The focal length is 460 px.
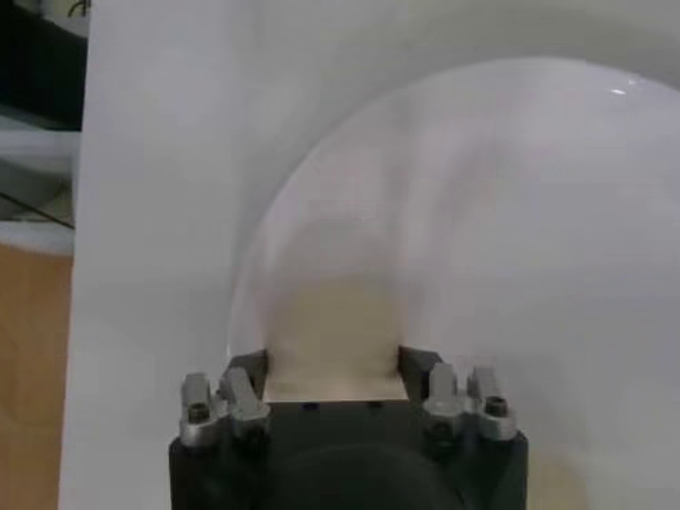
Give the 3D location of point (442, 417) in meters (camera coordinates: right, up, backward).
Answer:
(0.033, -0.053, -0.148)

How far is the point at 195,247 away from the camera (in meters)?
0.271

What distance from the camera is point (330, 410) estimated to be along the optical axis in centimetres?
16.2

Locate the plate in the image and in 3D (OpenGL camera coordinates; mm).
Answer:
(528, 236), at (103, 10, -255)

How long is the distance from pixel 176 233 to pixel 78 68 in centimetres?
68.8

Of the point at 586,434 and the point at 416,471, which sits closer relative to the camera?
the point at 416,471

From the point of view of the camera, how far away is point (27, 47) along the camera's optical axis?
700mm

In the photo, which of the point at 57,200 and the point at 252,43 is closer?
the point at 252,43

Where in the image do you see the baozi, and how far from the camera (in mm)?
[334,333], 252 mm

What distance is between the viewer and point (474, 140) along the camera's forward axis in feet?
0.827

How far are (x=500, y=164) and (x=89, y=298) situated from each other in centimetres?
25.4

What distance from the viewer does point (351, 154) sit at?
0.247m

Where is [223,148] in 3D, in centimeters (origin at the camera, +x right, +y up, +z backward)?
(-7.1, 6.4, -27.5)

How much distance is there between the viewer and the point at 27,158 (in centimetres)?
83.1

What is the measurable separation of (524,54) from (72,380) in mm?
332

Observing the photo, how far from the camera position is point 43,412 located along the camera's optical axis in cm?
103.8

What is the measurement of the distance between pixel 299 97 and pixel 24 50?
2.202 ft

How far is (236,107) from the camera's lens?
0.908 feet
